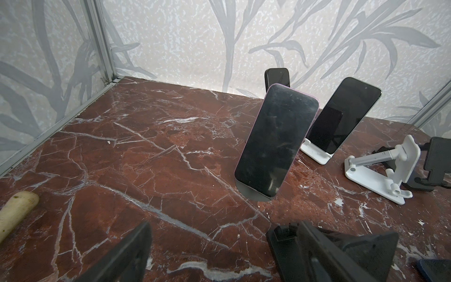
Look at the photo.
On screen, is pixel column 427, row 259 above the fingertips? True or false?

False.

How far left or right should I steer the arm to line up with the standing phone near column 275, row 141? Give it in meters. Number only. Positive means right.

0.073

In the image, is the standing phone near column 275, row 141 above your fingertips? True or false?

True.

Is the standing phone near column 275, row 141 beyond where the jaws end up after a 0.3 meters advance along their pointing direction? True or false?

False.

